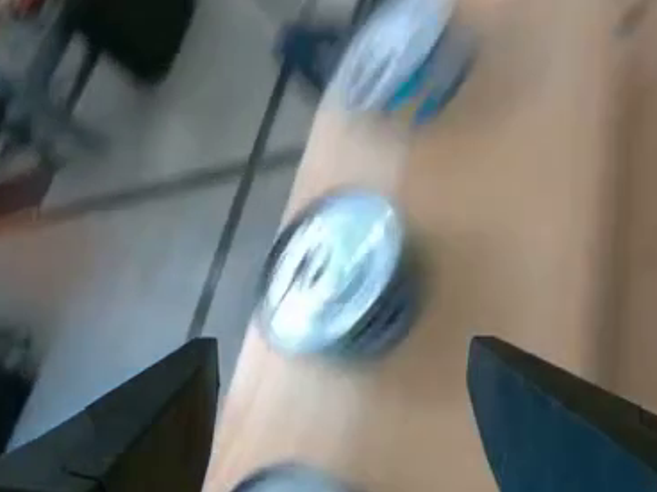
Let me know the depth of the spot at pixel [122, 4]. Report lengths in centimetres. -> 318.4 centimetres
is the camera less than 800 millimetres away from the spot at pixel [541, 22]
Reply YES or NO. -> YES
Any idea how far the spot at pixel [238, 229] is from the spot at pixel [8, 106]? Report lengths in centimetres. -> 218.3 centimetres
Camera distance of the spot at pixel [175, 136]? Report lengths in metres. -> 2.778 metres
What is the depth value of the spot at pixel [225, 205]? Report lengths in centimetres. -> 217.9 centimetres
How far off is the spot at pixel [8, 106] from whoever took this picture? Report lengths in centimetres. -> 335.6 centimetres
